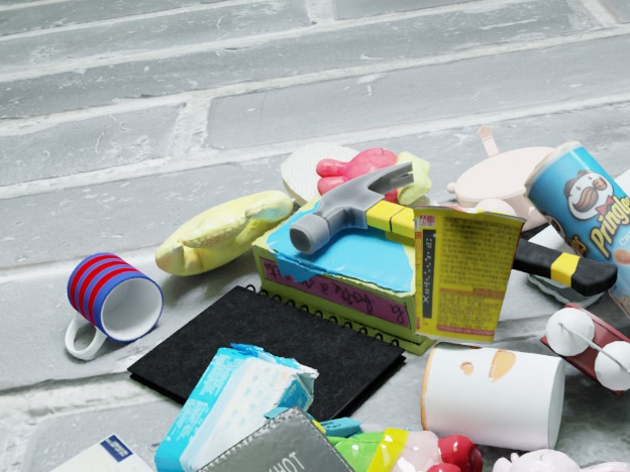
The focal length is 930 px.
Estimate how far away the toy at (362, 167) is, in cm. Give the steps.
Endpoints: (315, 167), (431, 182)
Real span ≈ 13.4 cm
Span in pixels = √((431 − 315)² + (182 − 167)²) = 117 px
Depth = focal length × real span / span in pixels = 930 × 13.4 / 117 = 106.5 cm
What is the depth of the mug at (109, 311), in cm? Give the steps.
Endpoints: (93, 254), (93, 357)
Real span ≈ 11.0 cm
Span in pixels = 357 − 254 = 103 px
Depth = focal length × real span / span in pixels = 930 × 11.0 / 103 = 99.3 cm
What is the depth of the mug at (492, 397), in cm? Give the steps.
Endpoints: (420, 397), (564, 397)
Real span ≈ 12.0 cm
Span in pixels = 564 − 420 = 144 px
Depth = focal length × real span / span in pixels = 930 × 12.0 / 144 = 77.5 cm
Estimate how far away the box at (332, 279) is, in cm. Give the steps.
Endpoints: (258, 269), (433, 340)
Real span ≈ 19.9 cm
Span in pixels = √((433 − 258)² + (340 − 269)²) = 189 px
Depth = focal length × real span / span in pixels = 930 × 19.9 / 189 = 97.9 cm
